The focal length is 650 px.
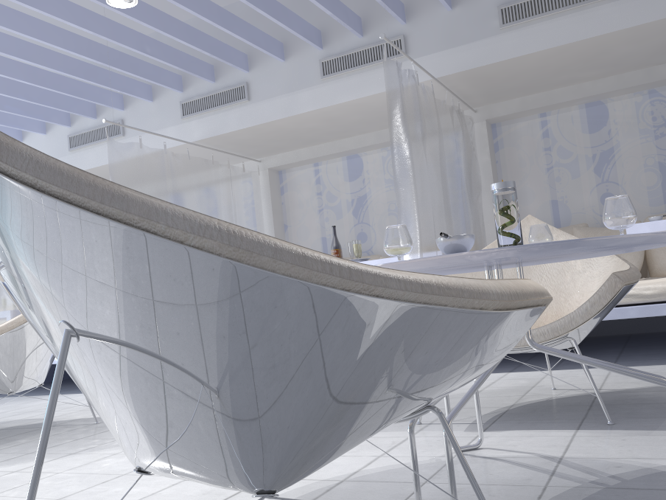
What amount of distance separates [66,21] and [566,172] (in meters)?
3.93

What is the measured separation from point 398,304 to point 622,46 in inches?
173

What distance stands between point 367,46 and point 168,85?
1.79 metres

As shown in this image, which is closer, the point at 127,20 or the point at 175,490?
the point at 175,490

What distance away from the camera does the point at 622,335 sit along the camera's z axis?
494 centimetres

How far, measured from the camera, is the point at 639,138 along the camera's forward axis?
5.18m

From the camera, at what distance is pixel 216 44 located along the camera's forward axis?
16.7ft

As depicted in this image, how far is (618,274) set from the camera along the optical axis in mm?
2002

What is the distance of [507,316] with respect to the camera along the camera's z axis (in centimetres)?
92

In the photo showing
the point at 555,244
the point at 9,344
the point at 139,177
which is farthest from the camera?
the point at 139,177

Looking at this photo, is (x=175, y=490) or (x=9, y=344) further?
(x=9, y=344)

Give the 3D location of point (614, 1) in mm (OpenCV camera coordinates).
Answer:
(1794, -1582, 4175)

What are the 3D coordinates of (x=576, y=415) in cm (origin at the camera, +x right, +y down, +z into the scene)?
(83, 56, 221)

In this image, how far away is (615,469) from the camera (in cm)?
155

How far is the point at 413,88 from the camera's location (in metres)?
4.09

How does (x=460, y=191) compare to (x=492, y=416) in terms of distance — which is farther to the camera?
(x=460, y=191)

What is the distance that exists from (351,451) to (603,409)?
0.80 m

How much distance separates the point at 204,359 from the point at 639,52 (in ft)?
15.5

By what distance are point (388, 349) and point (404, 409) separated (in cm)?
17

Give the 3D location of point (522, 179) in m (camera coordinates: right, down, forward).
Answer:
(1.62, -0.60, 5.59)

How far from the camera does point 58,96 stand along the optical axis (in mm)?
5873

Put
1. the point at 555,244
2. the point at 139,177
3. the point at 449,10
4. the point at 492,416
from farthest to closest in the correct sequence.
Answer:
1. the point at 139,177
2. the point at 449,10
3. the point at 492,416
4. the point at 555,244

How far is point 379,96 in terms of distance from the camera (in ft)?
16.4
